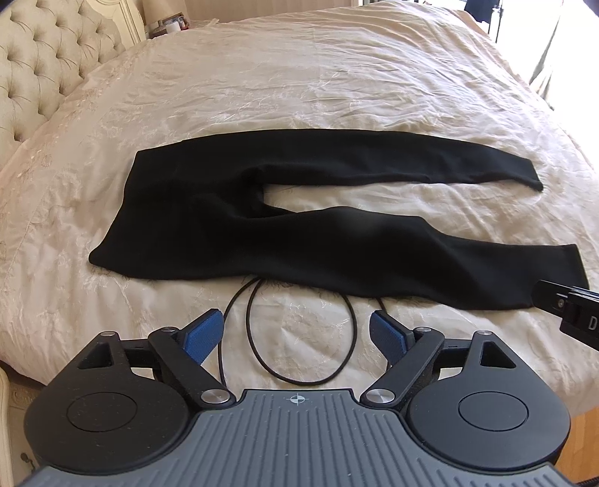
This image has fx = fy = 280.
Can you tell how far the bedspread near (300,75) is from the camera?
Answer:
25.3 inches
Determine whether point (429,153) is positioned at a distance of less than 41 inches from the camera.
Answer:
Yes
What's the z-distance of point (206,212) from the camera?
Answer:
15.5 inches
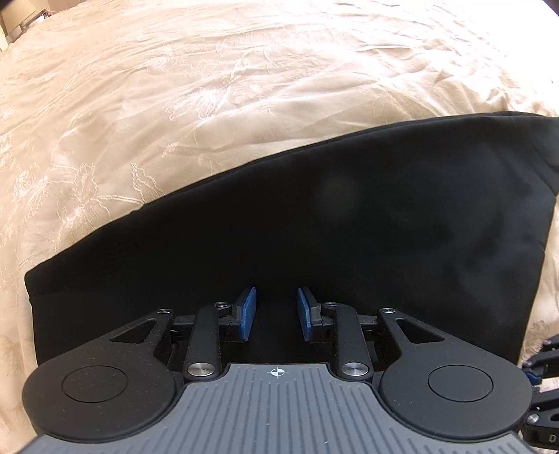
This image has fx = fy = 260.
Can you tell how far the cream embroidered bedspread near (209,87) is from the camera?
Answer:
8.2 inches
Determine whether point (462,297) is positioned at a distance of less than 3 inches from the camera.
Answer:
No
What's the z-distance of point (313,227) from the camera?
Answer:
5.8 inches
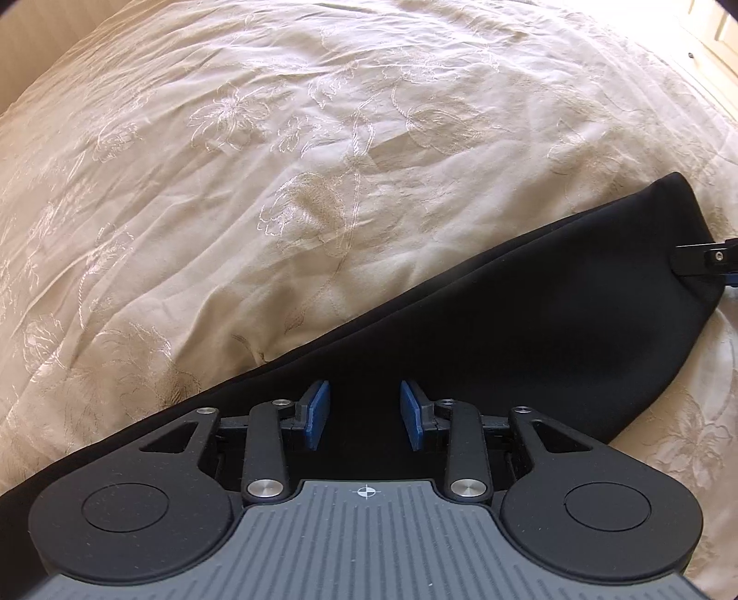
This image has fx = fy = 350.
Can you tell how far the pants near (531,323) is from the camera?
Answer:
5.5 inches
Determine whether the cream bedspread near (277,185) is positioned at a distance of less than 16 inches from the camera.
Answer:
Yes
What's the z-distance of point (204,281) from the camera?
Answer:
6.5 inches
